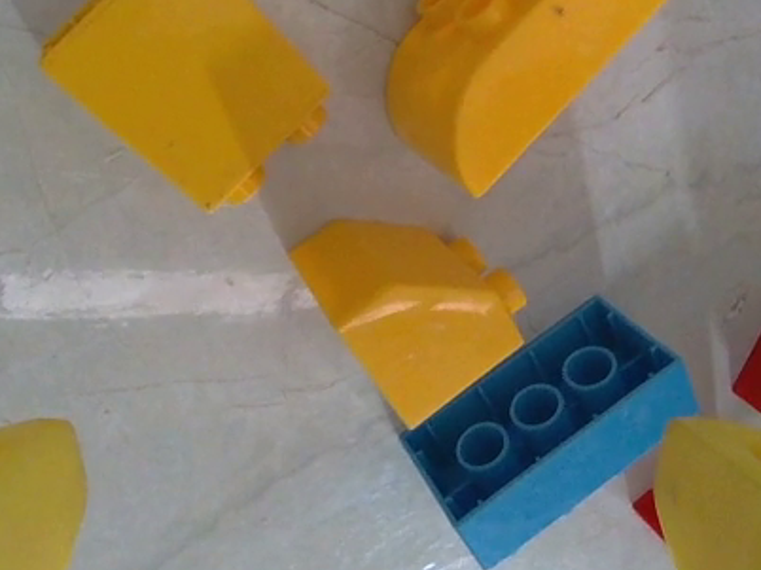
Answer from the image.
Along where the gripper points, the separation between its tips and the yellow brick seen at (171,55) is 49 mm.
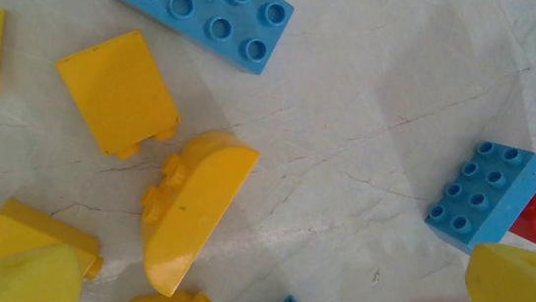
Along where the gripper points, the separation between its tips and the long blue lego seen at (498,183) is 100 mm.
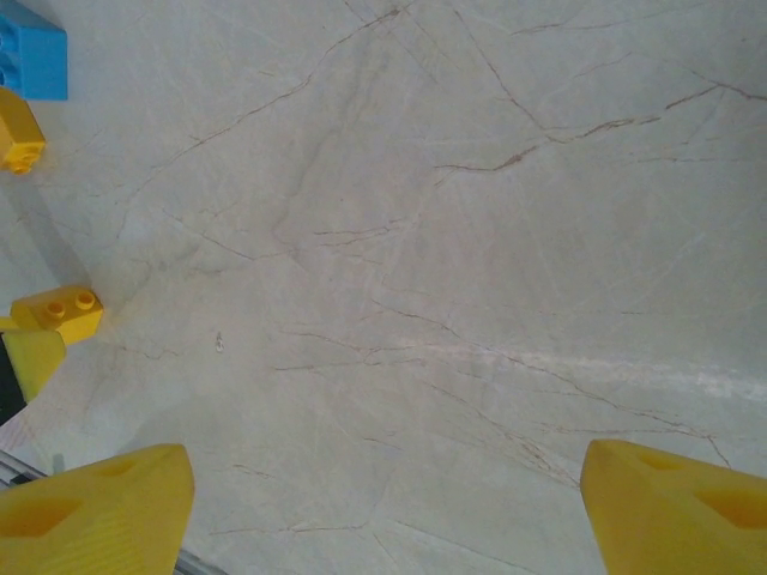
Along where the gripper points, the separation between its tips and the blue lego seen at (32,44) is 162 mm.
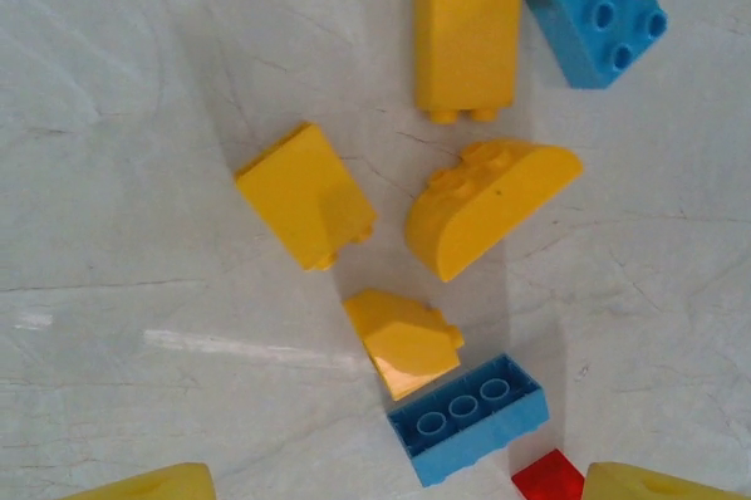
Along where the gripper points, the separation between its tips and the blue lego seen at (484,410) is 109 mm.
